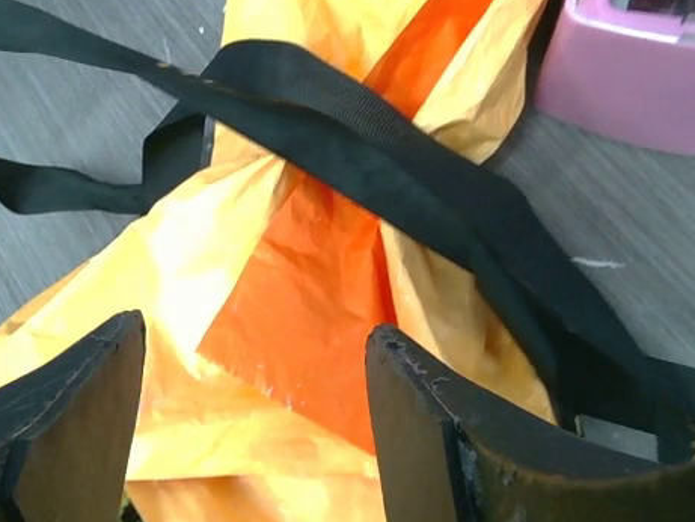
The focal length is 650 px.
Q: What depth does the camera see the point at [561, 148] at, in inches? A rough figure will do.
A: 10 inches.
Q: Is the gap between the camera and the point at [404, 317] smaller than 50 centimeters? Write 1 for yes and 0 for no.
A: 1
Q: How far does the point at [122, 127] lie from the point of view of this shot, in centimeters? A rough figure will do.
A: 30 centimeters.
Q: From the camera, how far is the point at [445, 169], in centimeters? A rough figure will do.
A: 20 centimeters.
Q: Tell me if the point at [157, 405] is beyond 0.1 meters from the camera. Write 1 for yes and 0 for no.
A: 1
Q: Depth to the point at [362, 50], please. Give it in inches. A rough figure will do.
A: 9 inches.
